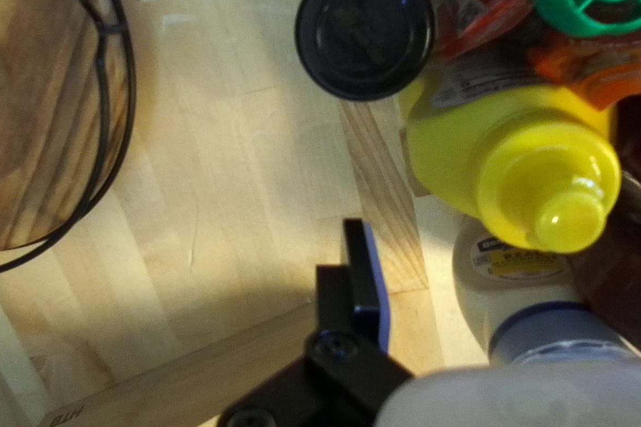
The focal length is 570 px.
How long does the smooth yellow bottle measure from end to end (cm)? Answer in a sentence.
Along its longest axis, the smooth yellow bottle measures 7.3cm.
Could you tell me the width of the smooth yellow bottle (cm)? Answer in a sentence.
The span of the smooth yellow bottle from edge to edge is 4.8cm.
Looking at this photo, what's the depth of the smooth yellow bottle (cm)? Answer in a sentence.
The depth of the smooth yellow bottle is 16.2cm.
